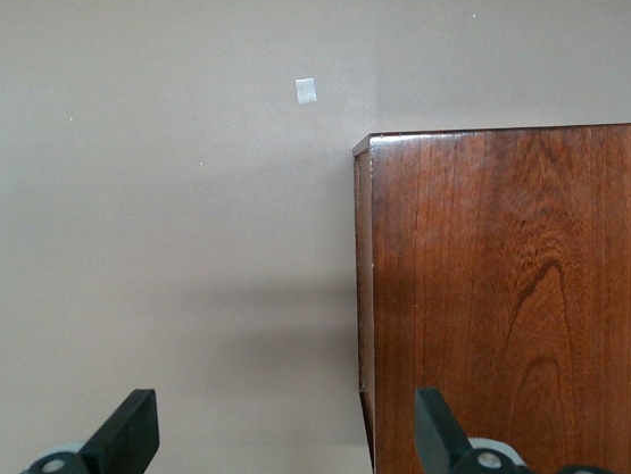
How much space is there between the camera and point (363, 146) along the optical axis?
17.69 inches

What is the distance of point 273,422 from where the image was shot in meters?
0.628

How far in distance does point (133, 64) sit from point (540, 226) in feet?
1.683

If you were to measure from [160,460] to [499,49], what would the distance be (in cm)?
73.6

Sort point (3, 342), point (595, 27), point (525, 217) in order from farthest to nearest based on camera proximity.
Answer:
1. point (3, 342)
2. point (595, 27)
3. point (525, 217)

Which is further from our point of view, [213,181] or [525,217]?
[213,181]

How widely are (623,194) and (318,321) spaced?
37.6 centimetres

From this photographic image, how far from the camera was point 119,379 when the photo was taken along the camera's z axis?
0.622 m

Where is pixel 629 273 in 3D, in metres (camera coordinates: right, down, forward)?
(0.273, 0.032, 0.388)

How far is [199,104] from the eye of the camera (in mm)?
571

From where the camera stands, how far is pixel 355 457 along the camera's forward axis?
63.5 cm

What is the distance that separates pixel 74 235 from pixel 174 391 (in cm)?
26.1

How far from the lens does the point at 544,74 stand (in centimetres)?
56.5

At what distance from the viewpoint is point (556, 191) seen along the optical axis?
1.241 ft

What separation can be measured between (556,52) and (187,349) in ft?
2.049

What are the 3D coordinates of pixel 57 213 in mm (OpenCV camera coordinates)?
(-354, -33, 590)

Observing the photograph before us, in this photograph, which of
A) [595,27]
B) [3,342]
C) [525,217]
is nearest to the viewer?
[525,217]

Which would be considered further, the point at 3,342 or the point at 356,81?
the point at 3,342

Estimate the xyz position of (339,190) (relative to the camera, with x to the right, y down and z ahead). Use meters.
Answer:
(0.031, -0.061, 0.586)

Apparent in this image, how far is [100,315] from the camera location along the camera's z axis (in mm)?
610

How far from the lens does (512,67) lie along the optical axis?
564mm

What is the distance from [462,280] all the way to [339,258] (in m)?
0.231

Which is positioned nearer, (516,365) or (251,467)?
(516,365)
